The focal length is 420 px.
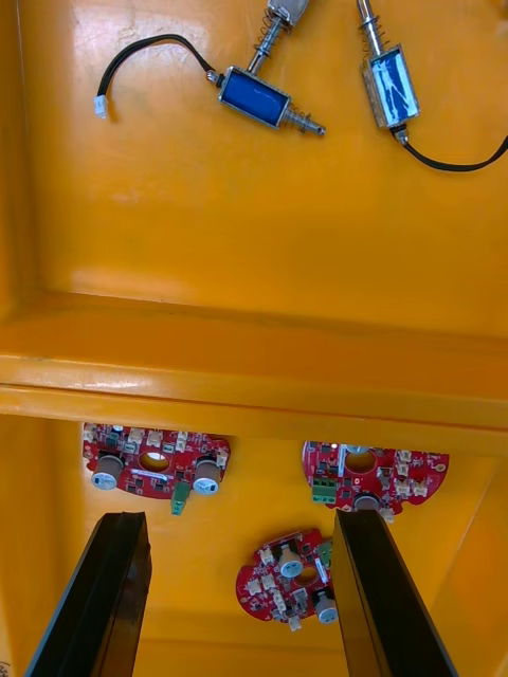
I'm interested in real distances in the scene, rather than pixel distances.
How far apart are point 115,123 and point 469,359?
0.214m

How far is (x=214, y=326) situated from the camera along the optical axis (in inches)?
8.64

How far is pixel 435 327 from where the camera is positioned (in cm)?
24.0

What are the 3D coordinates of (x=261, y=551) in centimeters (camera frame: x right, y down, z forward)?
(1.3, 15.8, 29.1)

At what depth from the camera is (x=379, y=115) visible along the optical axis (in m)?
0.188

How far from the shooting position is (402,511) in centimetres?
27.9

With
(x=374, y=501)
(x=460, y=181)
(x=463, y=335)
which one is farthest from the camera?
(x=374, y=501)

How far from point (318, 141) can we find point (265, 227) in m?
0.049

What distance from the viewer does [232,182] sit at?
208 mm

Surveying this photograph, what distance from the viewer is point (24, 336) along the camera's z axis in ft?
0.617

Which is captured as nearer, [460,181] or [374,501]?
[460,181]

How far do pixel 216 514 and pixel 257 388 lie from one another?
15.8cm

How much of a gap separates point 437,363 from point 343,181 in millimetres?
103

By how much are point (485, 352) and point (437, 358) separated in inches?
1.35

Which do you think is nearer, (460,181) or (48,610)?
(460,181)

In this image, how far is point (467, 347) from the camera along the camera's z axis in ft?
0.757

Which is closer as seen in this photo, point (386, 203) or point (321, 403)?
point (321, 403)

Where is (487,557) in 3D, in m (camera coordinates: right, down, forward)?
(0.168, 0.158, 0.283)

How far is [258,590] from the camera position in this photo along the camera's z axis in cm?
29.9

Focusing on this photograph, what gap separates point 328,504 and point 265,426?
131mm

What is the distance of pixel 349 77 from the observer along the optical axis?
190 millimetres

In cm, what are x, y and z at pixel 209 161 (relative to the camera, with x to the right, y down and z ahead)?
(-1.7, -8.2, 20.4)

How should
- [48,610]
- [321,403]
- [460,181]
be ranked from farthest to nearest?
1. [48,610]
2. [460,181]
3. [321,403]
